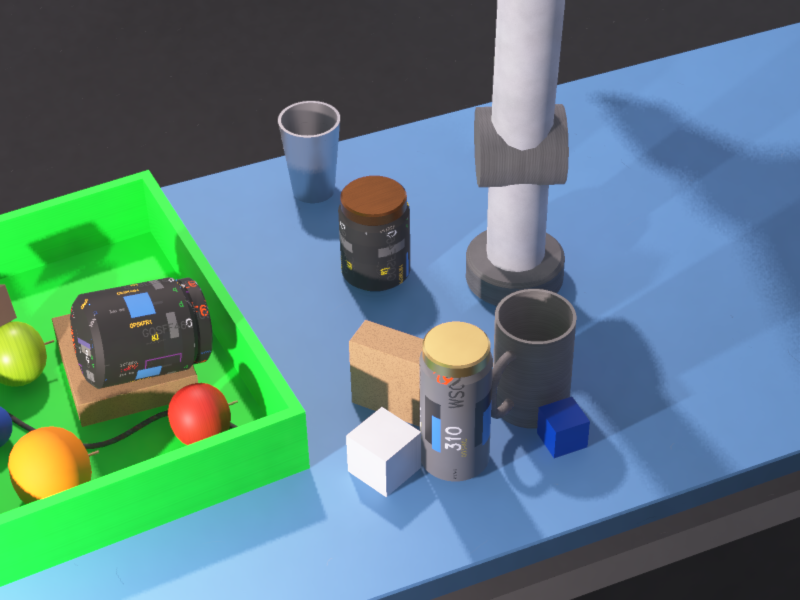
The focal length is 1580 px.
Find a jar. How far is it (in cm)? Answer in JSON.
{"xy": [140, 331], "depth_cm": 143.1}
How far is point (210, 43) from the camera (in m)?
3.398
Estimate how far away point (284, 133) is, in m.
1.686
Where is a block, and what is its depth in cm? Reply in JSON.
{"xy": [563, 427], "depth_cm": 144.2}
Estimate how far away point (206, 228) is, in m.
1.717
